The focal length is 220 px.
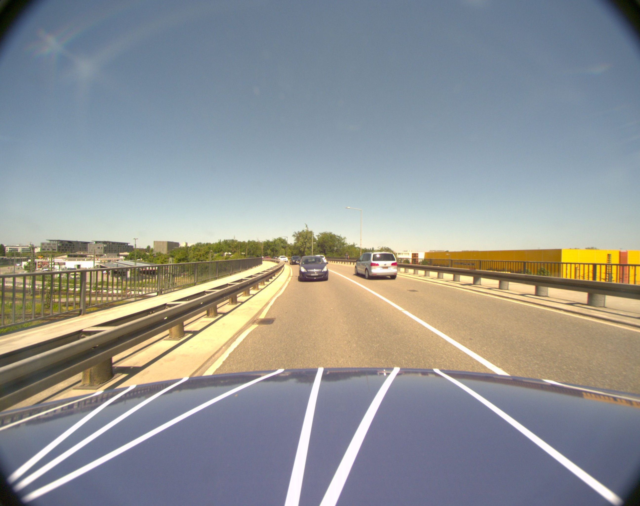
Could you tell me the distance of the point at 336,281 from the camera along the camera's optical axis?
44.1 feet

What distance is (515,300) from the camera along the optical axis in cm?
720

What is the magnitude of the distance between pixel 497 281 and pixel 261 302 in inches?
333

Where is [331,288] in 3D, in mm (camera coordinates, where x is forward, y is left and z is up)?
(11009, -500, -1604)

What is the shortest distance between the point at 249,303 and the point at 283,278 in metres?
7.54

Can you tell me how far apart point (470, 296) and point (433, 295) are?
4.17 feet

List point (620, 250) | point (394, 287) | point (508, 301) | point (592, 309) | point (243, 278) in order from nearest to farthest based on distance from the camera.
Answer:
point (592, 309) → point (508, 301) → point (394, 287) → point (243, 278) → point (620, 250)

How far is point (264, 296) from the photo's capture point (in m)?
8.67

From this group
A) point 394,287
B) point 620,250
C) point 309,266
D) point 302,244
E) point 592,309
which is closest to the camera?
point 592,309

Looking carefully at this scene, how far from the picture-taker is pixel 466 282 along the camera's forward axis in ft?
38.4

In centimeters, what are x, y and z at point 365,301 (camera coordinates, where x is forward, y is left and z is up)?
(798, -158, -161)

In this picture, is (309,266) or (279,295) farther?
(309,266)

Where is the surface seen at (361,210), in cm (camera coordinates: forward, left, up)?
(3502, -620, 700)

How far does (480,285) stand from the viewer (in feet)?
30.8

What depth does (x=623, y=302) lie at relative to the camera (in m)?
4.82

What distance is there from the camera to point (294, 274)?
59.8 feet

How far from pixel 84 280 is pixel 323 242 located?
5876cm

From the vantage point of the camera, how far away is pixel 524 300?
23.6 feet

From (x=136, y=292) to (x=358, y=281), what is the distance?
10.4m

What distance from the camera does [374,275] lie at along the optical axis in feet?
39.3

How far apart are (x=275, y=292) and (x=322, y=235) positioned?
6539cm

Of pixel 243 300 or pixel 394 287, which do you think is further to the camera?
pixel 394 287

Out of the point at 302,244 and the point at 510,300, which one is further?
the point at 302,244
